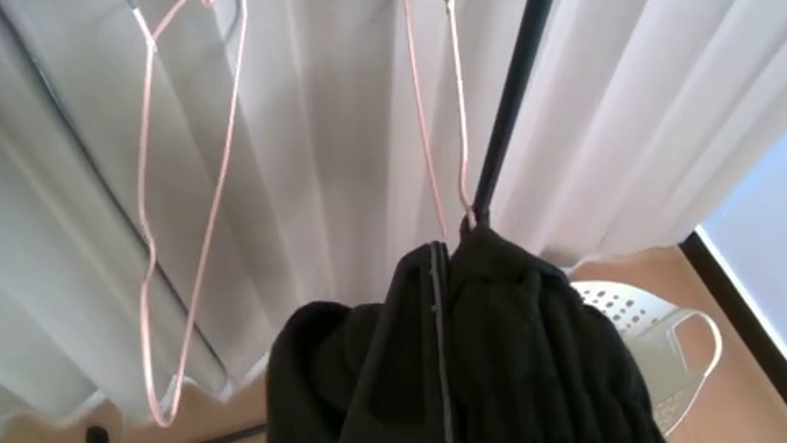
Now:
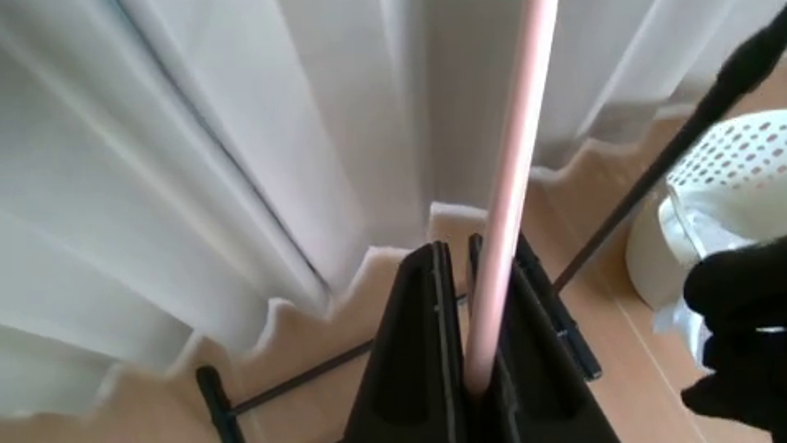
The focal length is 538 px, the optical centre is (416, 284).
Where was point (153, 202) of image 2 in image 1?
[78, 261]
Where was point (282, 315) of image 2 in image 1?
[184, 391]
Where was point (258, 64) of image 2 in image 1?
[172, 175]
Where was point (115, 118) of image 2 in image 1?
[59, 192]
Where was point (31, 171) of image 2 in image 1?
out of view
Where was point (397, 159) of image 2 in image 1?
[289, 267]
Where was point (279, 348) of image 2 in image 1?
[173, 421]
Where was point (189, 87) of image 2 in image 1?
[113, 180]
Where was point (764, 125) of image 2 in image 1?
[601, 292]
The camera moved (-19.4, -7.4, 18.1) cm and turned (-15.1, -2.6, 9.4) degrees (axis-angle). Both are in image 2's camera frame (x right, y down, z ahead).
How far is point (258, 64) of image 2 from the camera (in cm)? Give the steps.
Match in image 1: (172, 175)
Lens distortion: small
With the camera's turn undone = (172, 175) rotated by (15.1, 2.6, -9.4) degrees = (155, 64)
Disparity in x = 155 − 258 = -103 px
Pixels from centre = 155 − 416 = -261 px
Depth = (focal length × move right − pixels from centre × move ahead) / disparity = (538 × (-19.4) − (-261) × 18.1) / (-103) = (-10437.2 − (-4724.1)) / (-103) = -5713.1 / (-103) = 55.5 cm
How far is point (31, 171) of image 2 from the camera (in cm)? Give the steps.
Match in image 1: out of view, so can't triangulate
Estimated depth ≈ 53.8 cm
